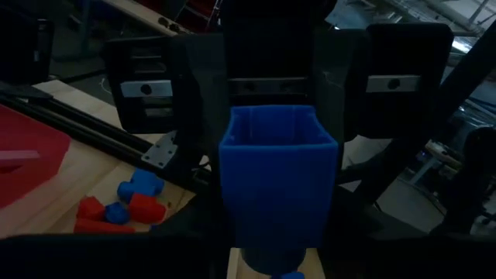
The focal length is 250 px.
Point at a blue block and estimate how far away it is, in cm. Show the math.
Location: (118, 216)
Edge pixels: (117, 202), (117, 223)
Size in the image = 223 - 202 = 21 px
Real size ≈ 3.2 cm
Depth = focal length × real size / size in the image = 250 × 3.2 / 21 = 38.1 cm
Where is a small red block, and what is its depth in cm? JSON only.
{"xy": [87, 225], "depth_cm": 33.9}
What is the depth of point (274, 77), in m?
0.139
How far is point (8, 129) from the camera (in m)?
0.407
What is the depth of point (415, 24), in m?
0.126
